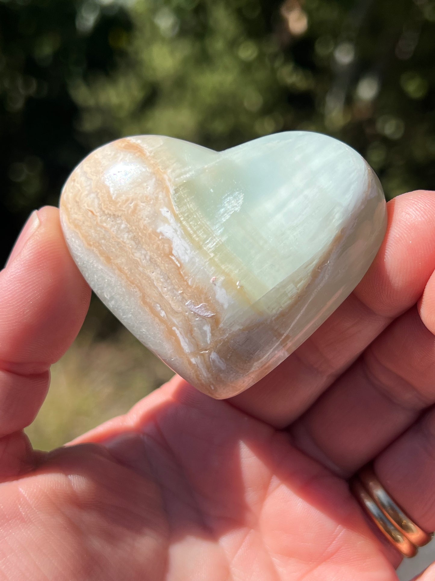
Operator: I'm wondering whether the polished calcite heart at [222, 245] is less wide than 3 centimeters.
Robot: nope
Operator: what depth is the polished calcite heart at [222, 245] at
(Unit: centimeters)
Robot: 13.3 centimeters, roughly.
